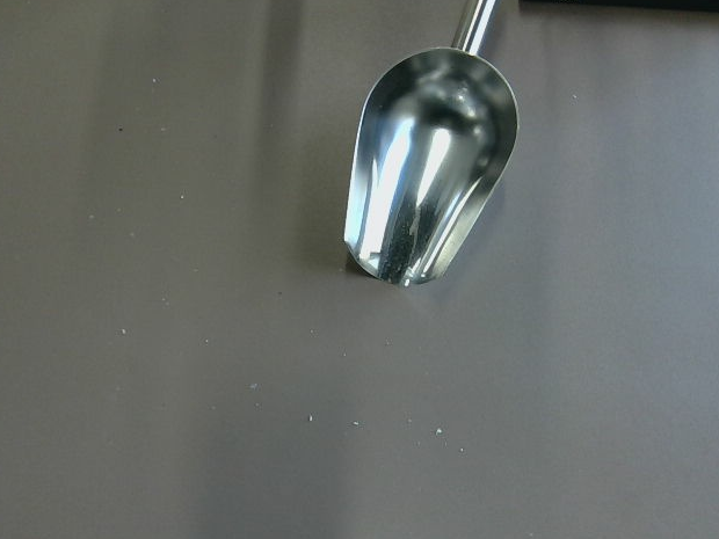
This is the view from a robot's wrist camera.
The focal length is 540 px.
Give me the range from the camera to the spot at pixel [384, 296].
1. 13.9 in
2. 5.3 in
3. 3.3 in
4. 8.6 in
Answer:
1. 13.9 in
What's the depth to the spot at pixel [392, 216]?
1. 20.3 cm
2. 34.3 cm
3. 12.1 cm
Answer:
2. 34.3 cm
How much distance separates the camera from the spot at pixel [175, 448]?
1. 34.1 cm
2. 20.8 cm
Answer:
1. 34.1 cm
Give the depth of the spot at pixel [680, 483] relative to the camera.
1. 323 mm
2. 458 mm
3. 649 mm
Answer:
1. 323 mm
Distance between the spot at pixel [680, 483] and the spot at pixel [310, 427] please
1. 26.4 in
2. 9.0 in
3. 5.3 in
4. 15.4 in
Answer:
2. 9.0 in
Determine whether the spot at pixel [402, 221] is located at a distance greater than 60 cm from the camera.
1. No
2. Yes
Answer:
1. No
